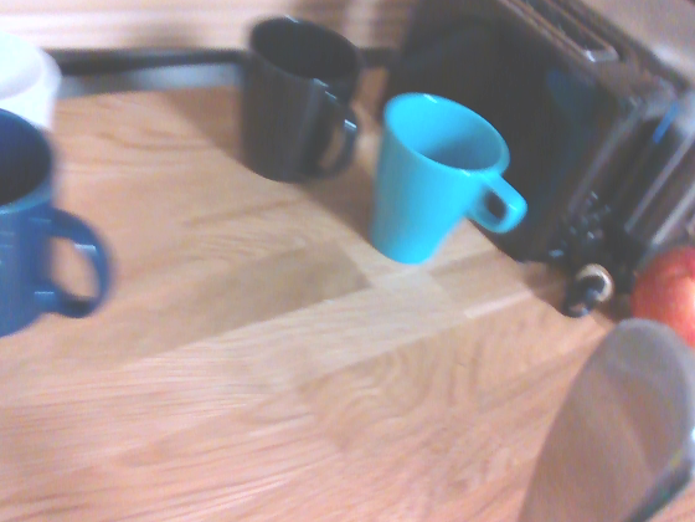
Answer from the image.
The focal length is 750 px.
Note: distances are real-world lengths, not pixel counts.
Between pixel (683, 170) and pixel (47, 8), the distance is 49.0 cm.
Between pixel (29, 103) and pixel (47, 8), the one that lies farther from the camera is pixel (47, 8).
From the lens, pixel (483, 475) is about 43.1 cm away.
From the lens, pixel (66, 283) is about 43.4 cm away.
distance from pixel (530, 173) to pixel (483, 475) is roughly 22.5 cm
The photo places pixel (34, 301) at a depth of 39.9 cm.
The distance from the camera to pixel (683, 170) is 54.5 cm.
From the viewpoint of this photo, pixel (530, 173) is 54.8 cm away.
